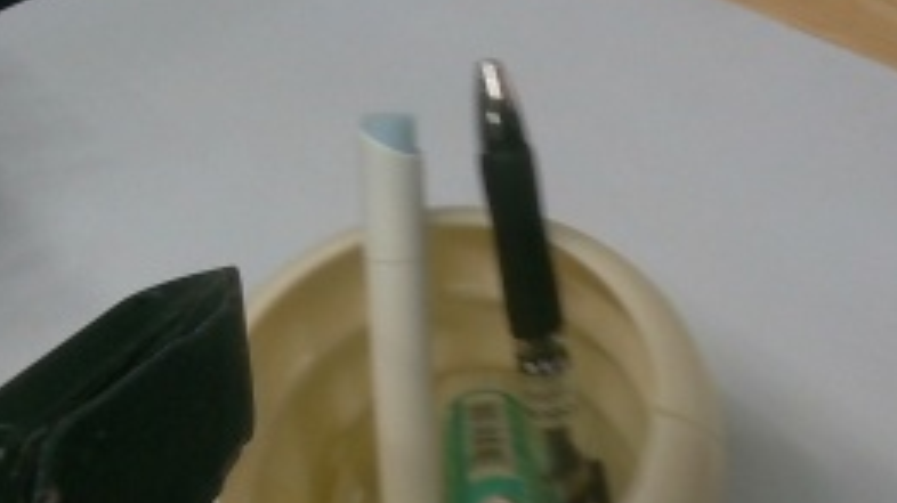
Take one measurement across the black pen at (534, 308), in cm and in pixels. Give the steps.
Physical span ≈ 1.1 cm
Edge pixels: (507, 314), (561, 304)
Span in pixels = √((561 − 507)² + (314 − 304)²) = 55 px
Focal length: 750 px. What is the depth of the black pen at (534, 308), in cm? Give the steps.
Distance from the camera = focal length × physical span / span in pixels = 750 × 1.1 / 55 = 15.0 cm
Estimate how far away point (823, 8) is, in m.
0.395
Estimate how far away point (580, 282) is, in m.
0.152
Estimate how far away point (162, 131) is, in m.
0.330
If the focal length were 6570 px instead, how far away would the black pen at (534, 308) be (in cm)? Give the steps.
Distance from the camera = focal length × physical span / span in pixels = 6570 × 1.1 / 55 = 131.4 cm
